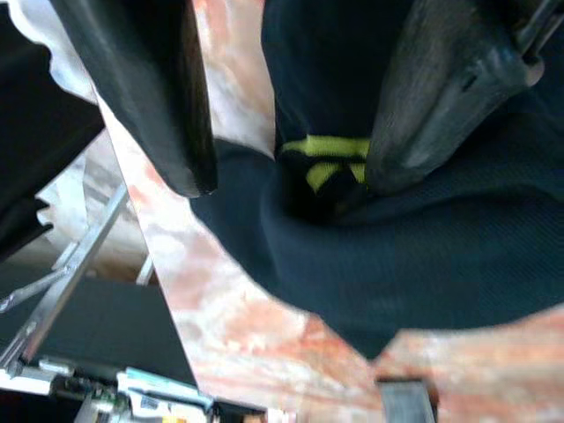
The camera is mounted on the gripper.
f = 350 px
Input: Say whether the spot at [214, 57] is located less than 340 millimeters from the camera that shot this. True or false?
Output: True.
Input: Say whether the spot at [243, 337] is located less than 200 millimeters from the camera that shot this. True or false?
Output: False.
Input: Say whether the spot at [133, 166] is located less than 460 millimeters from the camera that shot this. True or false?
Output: True.
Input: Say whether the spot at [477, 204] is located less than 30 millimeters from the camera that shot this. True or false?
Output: False.
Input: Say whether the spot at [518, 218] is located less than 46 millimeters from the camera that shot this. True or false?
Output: False.
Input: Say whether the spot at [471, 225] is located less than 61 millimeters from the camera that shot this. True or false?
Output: False.
